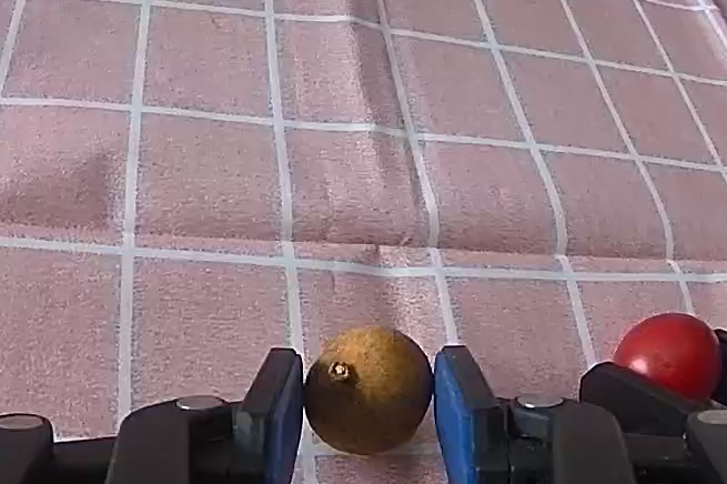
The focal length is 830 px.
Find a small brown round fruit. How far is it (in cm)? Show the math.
Location: (370, 383)
Edge pixels: (334, 448), (402, 334)
Size in pixels = sqrt((402 - 334)^2 + (448 - 334)^2) = 133 px
Real size: about 2.5 cm
Depth = focal length * real size / size in pixels = 830 * 2.5 / 133 = 15.6 cm
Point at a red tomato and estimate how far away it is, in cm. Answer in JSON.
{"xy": [672, 349], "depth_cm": 19.3}
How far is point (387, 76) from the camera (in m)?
0.255
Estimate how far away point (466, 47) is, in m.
0.278
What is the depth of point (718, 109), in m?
0.302
